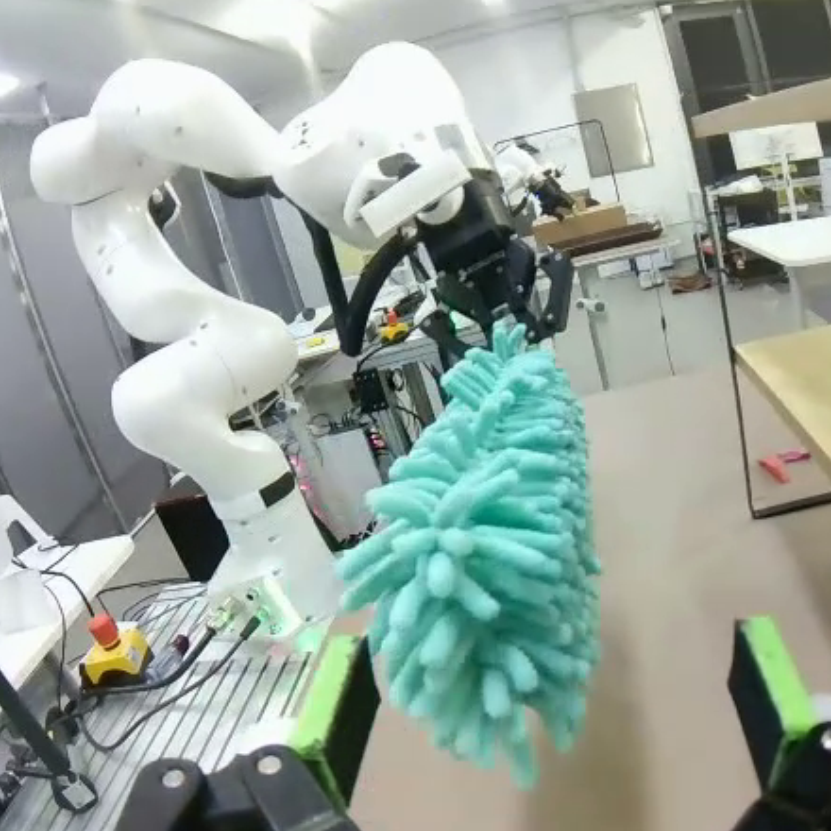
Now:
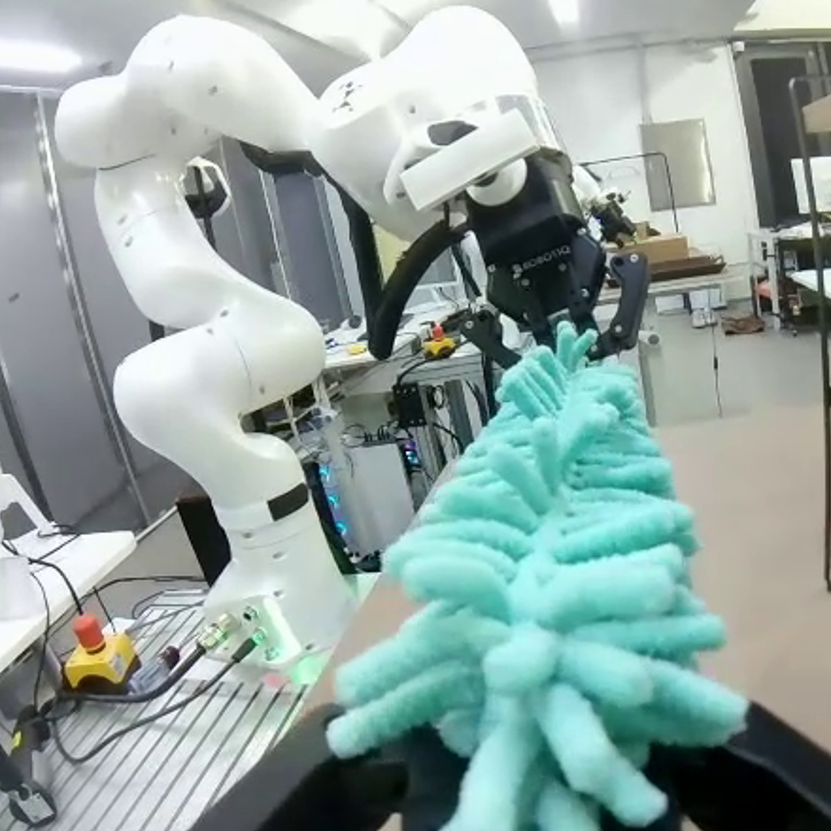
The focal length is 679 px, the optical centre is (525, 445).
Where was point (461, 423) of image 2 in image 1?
[422, 404]
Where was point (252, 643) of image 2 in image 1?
[256, 620]
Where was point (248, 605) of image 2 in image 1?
[249, 586]
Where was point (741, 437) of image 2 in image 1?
[678, 393]
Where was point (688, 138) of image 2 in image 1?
[622, 104]
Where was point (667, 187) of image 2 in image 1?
[605, 153]
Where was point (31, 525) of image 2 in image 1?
[31, 541]
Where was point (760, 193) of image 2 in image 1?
[697, 153]
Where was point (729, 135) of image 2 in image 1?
[663, 97]
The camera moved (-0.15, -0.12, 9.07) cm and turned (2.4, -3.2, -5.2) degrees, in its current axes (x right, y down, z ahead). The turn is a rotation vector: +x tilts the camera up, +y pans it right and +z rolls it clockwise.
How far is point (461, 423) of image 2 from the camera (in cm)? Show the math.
In image 1: (422, 404)
Lens distortion: small
Corrected for the turn = (422, 404) rotated by (-2.4, 3.2, 5.2) degrees = (463, 425)
Parallax in x = 463 - 461 = 2 px, too small to triangulate
Estimated depth ≈ 249.4 cm
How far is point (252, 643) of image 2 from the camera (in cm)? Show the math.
In image 1: (256, 620)
Lens distortion: too large to triangulate
Estimated depth ≈ 72.0 cm
